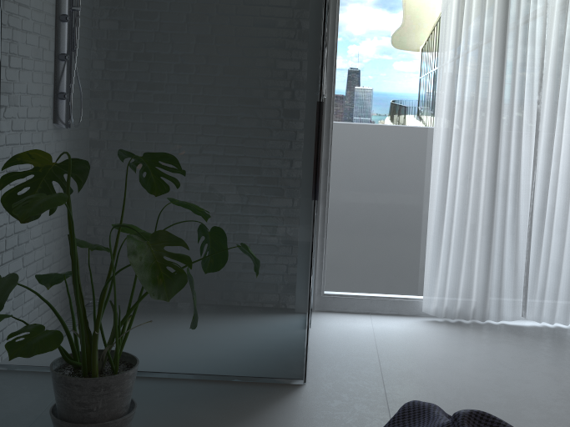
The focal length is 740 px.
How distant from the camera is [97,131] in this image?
3.26 m

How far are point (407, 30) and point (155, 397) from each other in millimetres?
2533

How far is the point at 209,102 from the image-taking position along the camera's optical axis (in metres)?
3.21

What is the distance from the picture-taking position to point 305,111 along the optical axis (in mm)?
3193

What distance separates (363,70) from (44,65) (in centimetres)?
191

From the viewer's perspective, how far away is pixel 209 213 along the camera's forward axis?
306cm

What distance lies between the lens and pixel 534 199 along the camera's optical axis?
4.32 metres

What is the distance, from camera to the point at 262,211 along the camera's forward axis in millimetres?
3269

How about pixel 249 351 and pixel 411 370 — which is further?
pixel 411 370

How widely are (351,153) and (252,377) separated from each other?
1636 mm

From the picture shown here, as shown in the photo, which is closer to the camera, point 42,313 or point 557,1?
point 42,313

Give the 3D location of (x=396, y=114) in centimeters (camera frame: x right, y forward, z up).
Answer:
(68, 441, 60)

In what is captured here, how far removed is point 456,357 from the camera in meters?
3.79

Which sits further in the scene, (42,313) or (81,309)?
(42,313)

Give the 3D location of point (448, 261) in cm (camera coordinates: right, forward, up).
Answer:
(98, 438, -29)

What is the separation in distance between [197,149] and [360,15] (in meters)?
1.64

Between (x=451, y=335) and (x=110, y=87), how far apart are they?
2.29 m

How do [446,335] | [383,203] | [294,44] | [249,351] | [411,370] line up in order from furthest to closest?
[383,203]
[446,335]
[411,370]
[249,351]
[294,44]

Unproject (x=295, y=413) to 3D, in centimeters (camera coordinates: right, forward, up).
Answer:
(4, 305, -81)

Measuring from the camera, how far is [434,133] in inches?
169

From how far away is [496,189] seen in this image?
4289 millimetres

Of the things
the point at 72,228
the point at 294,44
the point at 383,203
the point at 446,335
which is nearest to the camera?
the point at 72,228

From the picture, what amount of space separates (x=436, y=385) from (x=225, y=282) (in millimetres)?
1078
